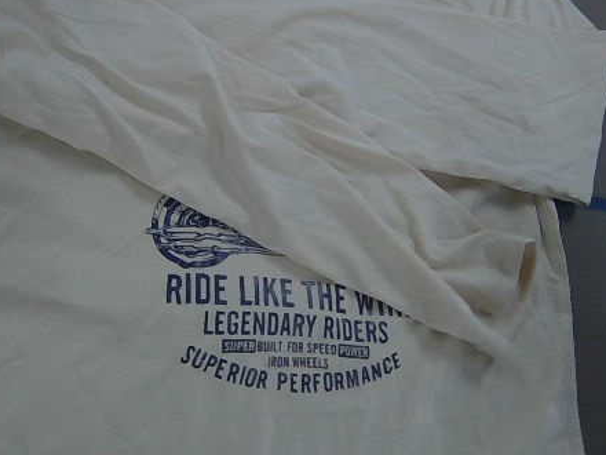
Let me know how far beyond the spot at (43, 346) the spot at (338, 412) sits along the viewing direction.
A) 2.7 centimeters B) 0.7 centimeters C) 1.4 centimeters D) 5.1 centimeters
D
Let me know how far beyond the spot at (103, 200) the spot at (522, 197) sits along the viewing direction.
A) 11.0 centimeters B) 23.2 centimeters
A
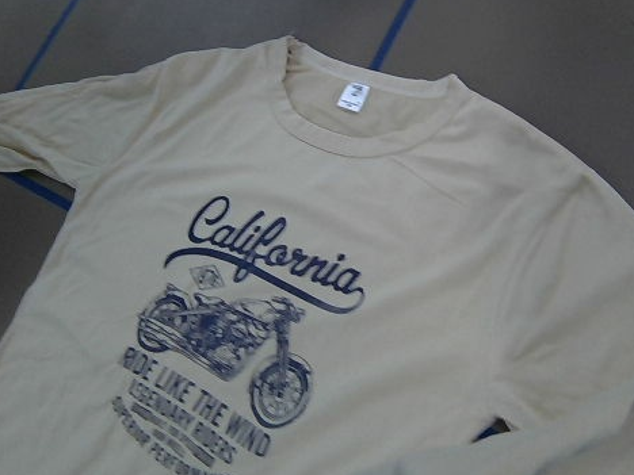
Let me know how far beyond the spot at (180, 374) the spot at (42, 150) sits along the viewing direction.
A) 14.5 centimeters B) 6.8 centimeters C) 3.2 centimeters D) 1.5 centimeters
A
